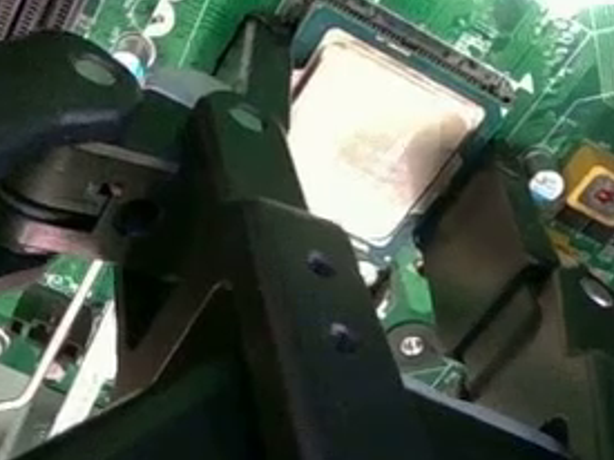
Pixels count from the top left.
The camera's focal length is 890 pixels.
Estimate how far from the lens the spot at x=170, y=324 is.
Depth: 10.4 centimeters.
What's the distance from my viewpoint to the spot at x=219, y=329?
Approximately 8.9 centimeters.
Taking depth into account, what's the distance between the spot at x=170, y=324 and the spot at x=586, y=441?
That's roughly 4.8 centimeters.
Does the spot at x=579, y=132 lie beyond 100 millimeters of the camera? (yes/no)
yes
